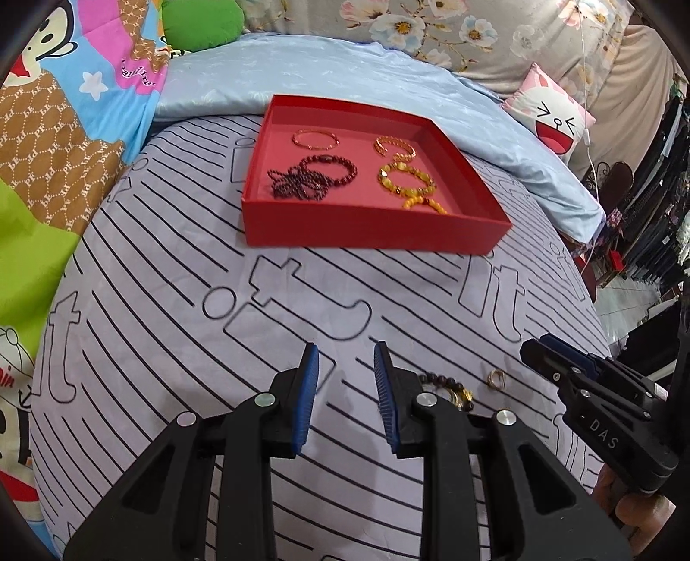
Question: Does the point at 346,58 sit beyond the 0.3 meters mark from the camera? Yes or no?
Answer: yes

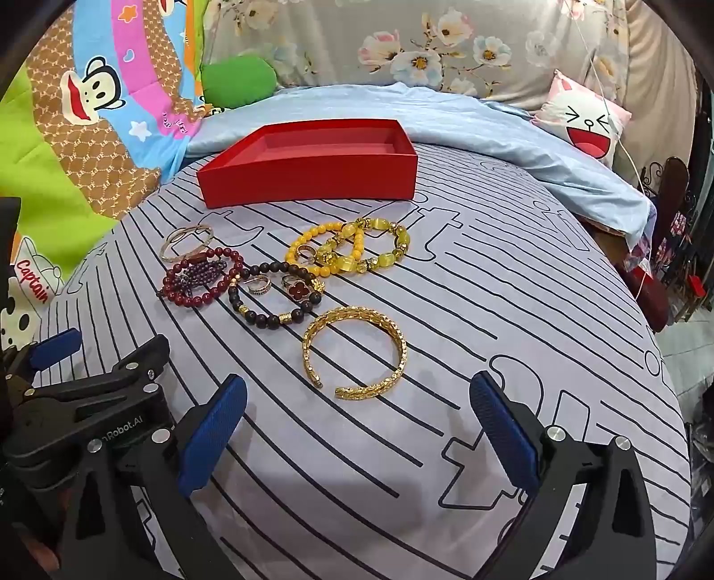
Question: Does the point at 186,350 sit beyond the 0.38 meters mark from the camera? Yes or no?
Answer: no

